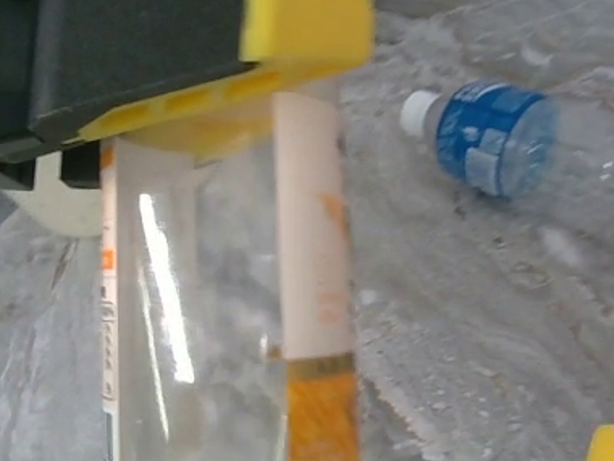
distance from camera to point [290, 25]:
4.4 inches.
range point [504, 359] to point [290, 25]:
10.6 inches.
sensor-to-point [504, 359] distance:
13.2 inches.
front-most of point [13, 80], point [301, 88]:
Point [13, 80].
point [157, 84] z distance from camera:
4.1 inches.
depth at point [281, 31]:
4.3 inches.
camera range to point [311, 156]:
5.1 inches.
